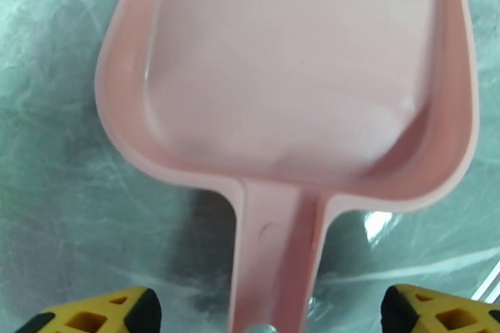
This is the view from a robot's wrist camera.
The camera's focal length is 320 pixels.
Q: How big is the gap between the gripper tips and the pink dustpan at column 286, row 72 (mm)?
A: 85 millimetres
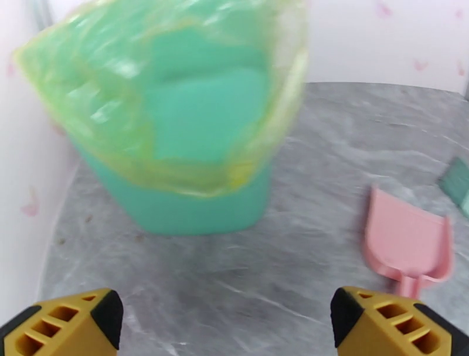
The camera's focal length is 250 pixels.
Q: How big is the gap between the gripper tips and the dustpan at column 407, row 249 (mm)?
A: 269 millimetres
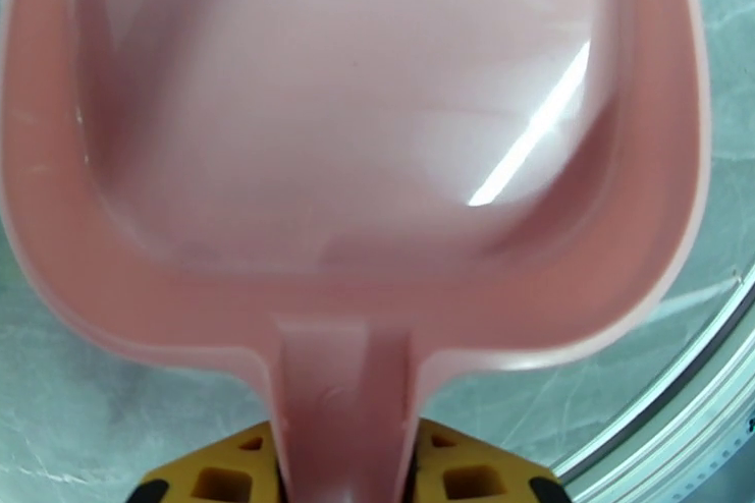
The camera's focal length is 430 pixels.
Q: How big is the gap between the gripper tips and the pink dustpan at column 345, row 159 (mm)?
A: 62 millimetres
